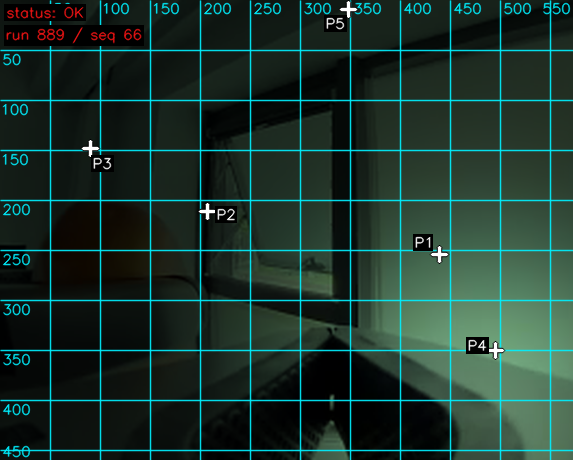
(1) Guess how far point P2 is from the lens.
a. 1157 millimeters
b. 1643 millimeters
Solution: b. 1643 millimeters
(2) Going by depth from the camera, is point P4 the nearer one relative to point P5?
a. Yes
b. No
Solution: b. No
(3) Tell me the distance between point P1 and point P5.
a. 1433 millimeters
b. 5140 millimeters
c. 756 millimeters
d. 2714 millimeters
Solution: c. 756 millimeters
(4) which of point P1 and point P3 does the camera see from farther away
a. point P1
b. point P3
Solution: b. point P3
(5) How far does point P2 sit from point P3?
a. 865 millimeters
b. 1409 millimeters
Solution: a. 865 millimeters
